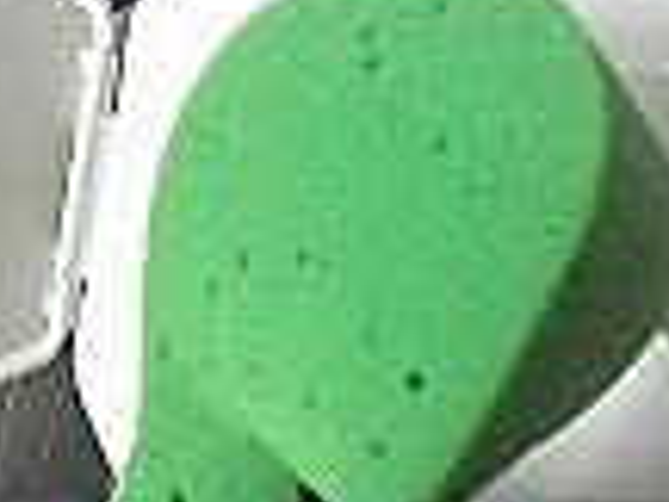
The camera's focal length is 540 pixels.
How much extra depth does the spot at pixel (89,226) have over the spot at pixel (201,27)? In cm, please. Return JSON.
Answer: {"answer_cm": 6.8}
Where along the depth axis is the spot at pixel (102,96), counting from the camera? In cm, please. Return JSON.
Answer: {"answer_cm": 36.6}
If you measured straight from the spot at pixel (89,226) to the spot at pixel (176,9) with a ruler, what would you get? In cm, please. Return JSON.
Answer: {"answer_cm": 16.7}
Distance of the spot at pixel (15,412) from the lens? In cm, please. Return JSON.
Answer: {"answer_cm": 77.8}
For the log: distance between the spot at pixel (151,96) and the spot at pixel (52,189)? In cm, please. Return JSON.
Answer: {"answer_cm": 10.9}
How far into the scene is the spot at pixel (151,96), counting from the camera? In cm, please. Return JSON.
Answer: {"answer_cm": 35.0}
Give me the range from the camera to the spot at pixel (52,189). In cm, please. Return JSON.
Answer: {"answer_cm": 37.9}
